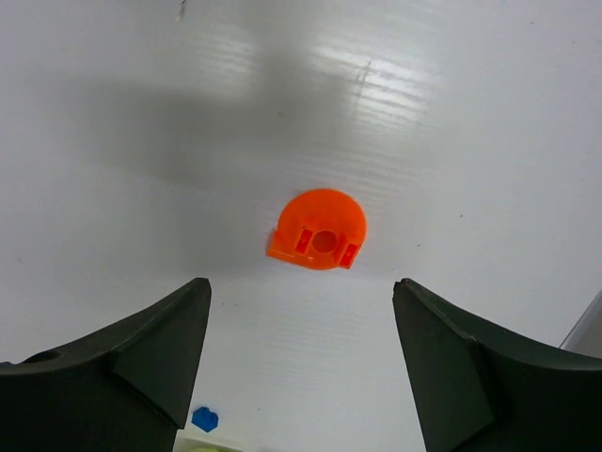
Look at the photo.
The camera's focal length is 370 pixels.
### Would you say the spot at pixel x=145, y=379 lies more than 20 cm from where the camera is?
No.

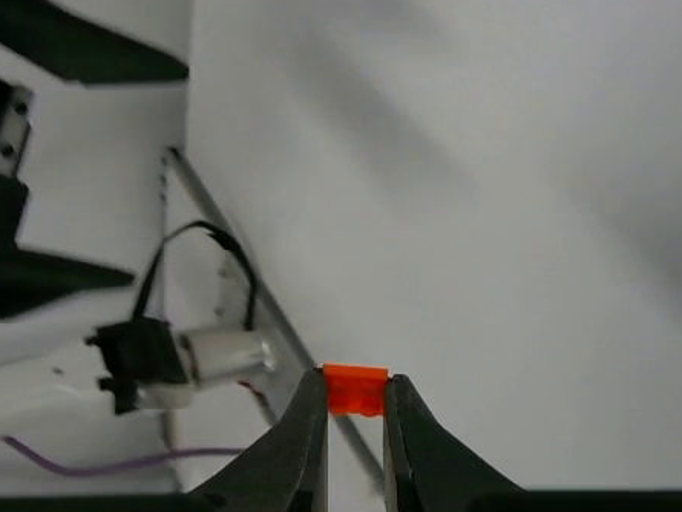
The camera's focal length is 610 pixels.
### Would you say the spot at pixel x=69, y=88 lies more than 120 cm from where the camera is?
No.

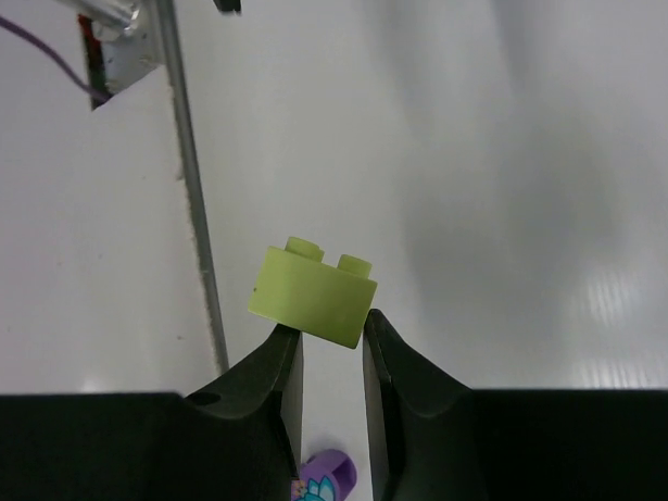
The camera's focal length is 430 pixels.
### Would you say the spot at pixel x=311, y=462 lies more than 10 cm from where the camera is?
Yes.

